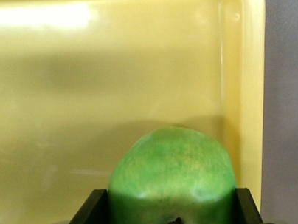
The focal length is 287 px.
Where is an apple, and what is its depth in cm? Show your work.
Pixel: (174, 197)
Edges: (108, 199), (234, 199)
Span in pixels = 234 - 108 = 126 px
True span ≈ 6.3 cm
Depth = focal length * true span / span in pixels = 287 * 6.3 / 126 = 14.3 cm
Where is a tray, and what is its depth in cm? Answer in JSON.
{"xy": [251, 64], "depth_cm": 16.8}
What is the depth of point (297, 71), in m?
0.200
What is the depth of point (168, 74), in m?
0.198
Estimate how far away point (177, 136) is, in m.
0.157
